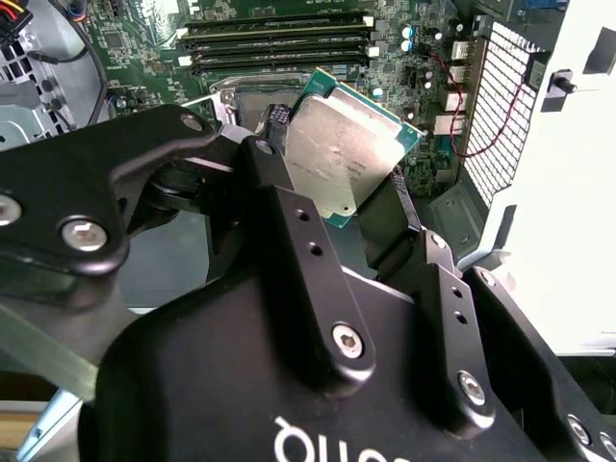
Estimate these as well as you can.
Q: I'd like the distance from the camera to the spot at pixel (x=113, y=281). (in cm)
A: 7 cm
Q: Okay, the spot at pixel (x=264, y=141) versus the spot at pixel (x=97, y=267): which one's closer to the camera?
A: the spot at pixel (x=97, y=267)
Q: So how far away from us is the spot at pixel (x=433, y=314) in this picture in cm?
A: 9 cm
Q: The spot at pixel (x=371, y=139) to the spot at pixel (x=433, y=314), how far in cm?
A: 8 cm
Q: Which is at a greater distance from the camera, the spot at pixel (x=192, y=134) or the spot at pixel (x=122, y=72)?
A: the spot at pixel (x=122, y=72)
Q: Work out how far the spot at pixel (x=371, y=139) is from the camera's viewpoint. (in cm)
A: 15 cm
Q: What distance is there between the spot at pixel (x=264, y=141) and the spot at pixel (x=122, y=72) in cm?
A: 27 cm
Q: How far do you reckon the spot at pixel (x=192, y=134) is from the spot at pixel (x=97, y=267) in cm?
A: 5 cm
